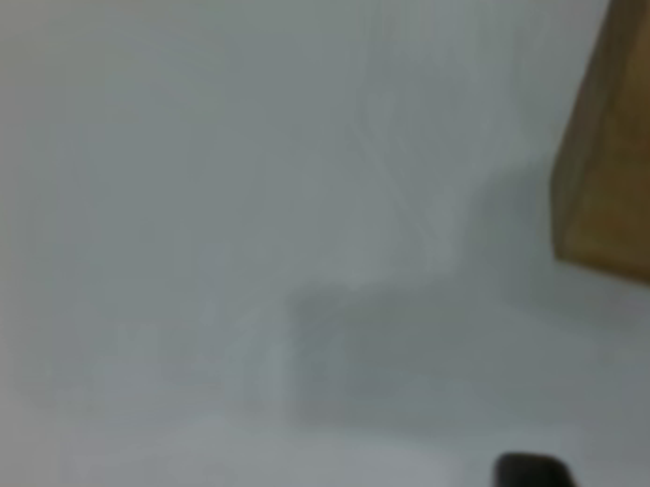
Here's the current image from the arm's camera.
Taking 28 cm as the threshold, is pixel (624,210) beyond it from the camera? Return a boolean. false
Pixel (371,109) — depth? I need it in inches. approximately 6.1 in
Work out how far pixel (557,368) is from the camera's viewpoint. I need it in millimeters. approximately 163 mm
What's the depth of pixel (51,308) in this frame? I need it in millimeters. approximately 173 mm
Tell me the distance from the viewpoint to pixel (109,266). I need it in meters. approximately 0.169 m
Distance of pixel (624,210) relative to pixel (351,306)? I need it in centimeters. approximately 4.9 cm
